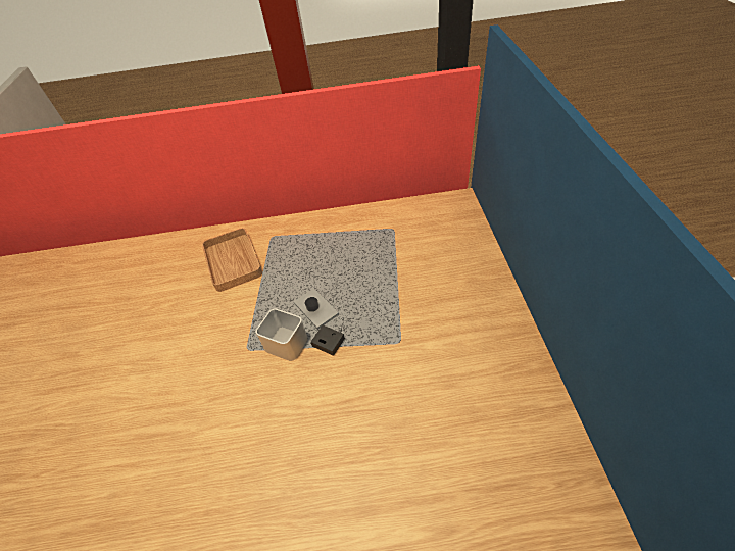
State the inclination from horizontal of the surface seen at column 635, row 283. 90 deg.
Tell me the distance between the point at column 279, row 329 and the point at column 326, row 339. 14.0 centimetres.
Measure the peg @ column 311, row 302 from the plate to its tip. 2.0 centimetres.
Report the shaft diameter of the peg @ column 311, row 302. 3.5 centimetres.
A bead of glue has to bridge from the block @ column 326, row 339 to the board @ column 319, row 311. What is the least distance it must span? 1.1 centimetres.
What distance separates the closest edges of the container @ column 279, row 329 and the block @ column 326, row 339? 2.0 centimetres.
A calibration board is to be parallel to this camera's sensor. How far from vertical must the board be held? 49 deg.
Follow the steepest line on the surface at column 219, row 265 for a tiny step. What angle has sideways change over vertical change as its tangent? 90 deg.
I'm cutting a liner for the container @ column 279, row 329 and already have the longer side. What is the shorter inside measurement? 7.6 centimetres.
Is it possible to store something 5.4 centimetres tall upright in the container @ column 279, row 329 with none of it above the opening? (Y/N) Y.
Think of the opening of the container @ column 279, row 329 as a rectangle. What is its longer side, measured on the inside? 8.6 centimetres.
